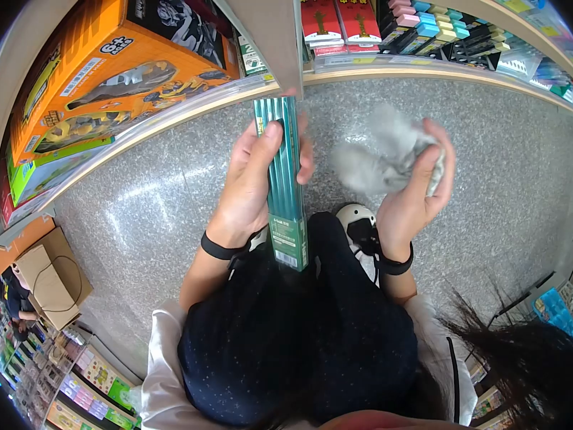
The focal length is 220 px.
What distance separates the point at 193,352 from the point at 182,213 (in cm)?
45.5

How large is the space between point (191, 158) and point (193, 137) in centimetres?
5.2

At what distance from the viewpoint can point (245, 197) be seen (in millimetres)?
191

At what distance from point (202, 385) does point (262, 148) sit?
0.661 ft

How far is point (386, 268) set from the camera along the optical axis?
24.7 centimetres

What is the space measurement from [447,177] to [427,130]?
49 mm

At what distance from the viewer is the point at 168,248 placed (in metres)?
0.596

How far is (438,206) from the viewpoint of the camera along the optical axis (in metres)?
0.169

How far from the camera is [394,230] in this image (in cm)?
19.3

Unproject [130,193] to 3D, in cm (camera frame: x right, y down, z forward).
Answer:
(-46.2, -6.2, 52.9)

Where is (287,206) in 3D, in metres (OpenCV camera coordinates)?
(0.000, -0.008, 0.202)

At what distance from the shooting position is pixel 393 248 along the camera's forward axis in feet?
0.701

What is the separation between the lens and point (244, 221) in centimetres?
21.3

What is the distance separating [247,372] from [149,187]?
21.81 inches

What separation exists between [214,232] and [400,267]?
0.222 m

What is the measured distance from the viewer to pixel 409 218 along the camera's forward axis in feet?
0.588

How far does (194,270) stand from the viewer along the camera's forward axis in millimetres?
266

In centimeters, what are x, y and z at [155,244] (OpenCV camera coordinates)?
(-41.0, 9.4, 59.6)
